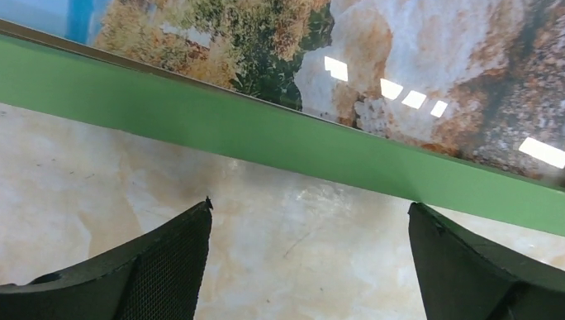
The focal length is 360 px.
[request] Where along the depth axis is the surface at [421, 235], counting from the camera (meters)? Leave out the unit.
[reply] 0.127
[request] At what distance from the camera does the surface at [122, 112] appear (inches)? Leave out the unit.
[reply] 5.1
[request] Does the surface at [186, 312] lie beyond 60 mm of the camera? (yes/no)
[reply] Yes
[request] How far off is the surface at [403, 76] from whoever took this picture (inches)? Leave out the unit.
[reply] 5.2
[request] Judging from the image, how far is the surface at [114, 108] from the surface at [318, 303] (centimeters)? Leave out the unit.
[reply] 13.5
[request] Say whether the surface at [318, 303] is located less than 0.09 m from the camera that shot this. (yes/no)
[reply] No
